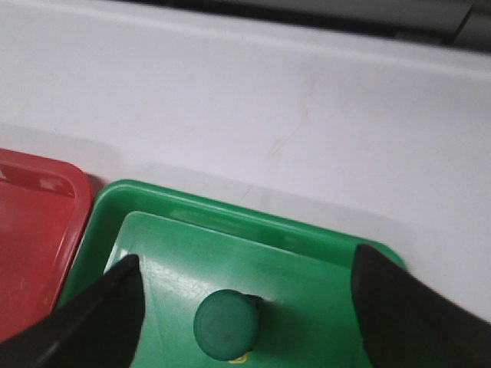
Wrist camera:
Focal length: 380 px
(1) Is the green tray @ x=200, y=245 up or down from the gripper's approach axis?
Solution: down
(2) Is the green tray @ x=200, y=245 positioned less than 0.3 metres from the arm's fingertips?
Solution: yes
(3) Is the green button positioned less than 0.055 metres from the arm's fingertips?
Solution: no
